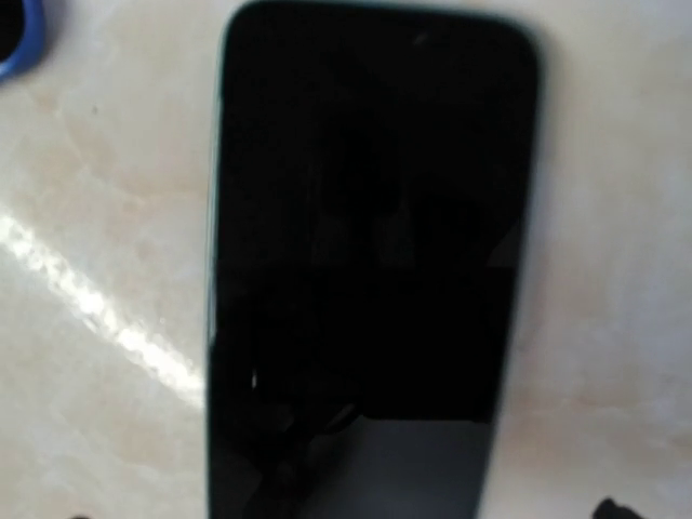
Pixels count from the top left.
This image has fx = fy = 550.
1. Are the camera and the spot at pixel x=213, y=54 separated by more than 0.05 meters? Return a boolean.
True
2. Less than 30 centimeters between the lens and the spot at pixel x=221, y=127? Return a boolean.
True
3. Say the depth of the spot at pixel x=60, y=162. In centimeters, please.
12.6 centimeters
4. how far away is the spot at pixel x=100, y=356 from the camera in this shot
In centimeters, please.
13.5 centimeters
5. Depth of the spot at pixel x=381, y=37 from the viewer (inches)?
4.5 inches
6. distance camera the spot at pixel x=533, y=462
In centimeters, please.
13.8 centimeters
